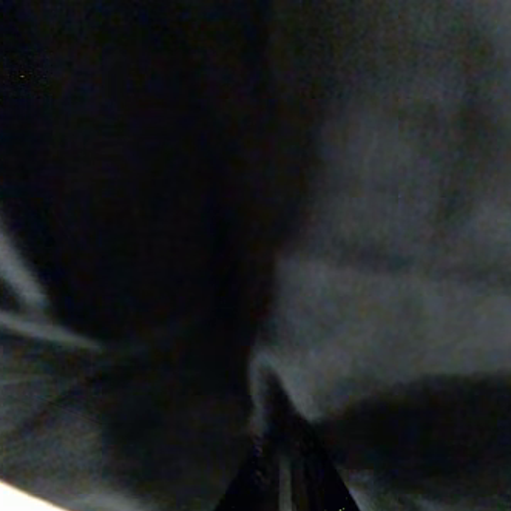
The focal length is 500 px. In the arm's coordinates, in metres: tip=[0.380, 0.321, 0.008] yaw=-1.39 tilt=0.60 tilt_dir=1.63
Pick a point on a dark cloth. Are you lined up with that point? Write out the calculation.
Dark cloth: at (428, 207)
Where the gripper would land if it went straight down: (324, 429)
Error right in the picture ≈ 0.016 m
Error up in the picture ≈ 0.048 m
Picture right, in the arm's axes = (cos(yaw), sin(yaw)) = (cos(-1.39), sin(-1.39)) = (0.180, -0.984)
Picture up, in the arm's axes = (-sin(yaw), cos(yaw)) = (0.984, 0.180)
Move = error right × picture right + error up × picture up = 0.016 × (0.180, -0.984) + 0.048 × (0.984, 0.180) = (0.050, -0.007) m
Goal = tip + move = (0.380, 0.321) + (0.050, -0.007) = (0.430, 0.314) m
Distance to move = √(0.050² + (-0.007)²) = 0.050 m
Lined up (within 0.02 m)? 0.050 ≥ 0.02, so no
